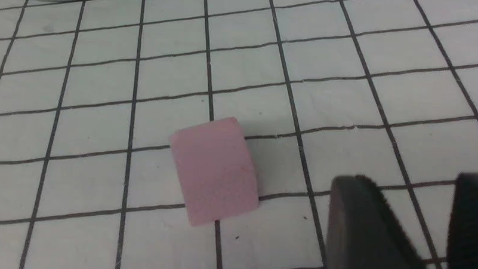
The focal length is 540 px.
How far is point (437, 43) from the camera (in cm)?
33.9
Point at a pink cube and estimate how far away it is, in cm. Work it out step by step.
Position in the image: (209, 146)
Endpoints: (203, 123), (227, 216)
Span in the image = √((227 - 203)² + (216 - 123)²) = 96 px
Actual span ≈ 4.7 cm
Depth = focal length · actual span / span in the image = 540 · 4.7 / 96 = 26.4 cm
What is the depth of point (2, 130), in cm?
33.6
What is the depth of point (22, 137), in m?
0.330
